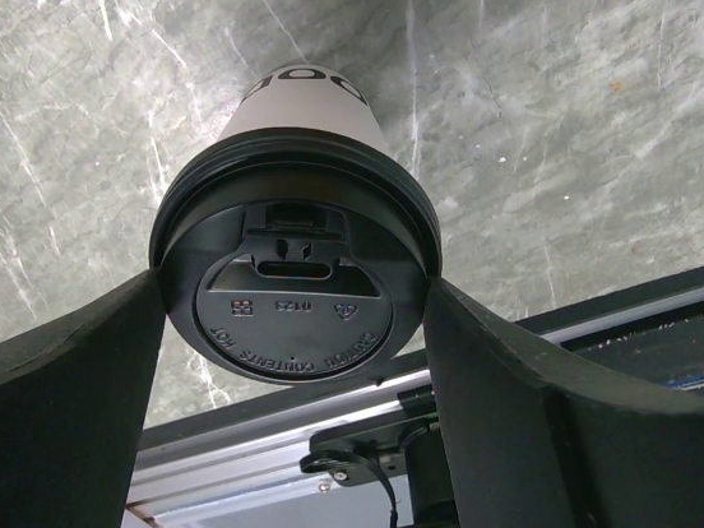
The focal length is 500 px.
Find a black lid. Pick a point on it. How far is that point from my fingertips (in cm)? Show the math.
Where the fingertips would meet: at (297, 284), depth ≈ 14.9 cm
Black lid: at (295, 248), depth ≈ 13.2 cm
Ahead = object depth - fingertip depth = 13.2 - 14.9 = -1.7 cm
Right of the fingertips ≈ 0.0 cm
Down from the fingertips ≈ -1.2 cm
Distance = √(ahead² + right² + down²) = √((-1.7)² + 0.0² + (-1.2)²) = 2.1 cm
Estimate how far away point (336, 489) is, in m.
0.436
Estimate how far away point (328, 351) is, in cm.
15.6
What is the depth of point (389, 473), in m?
0.402
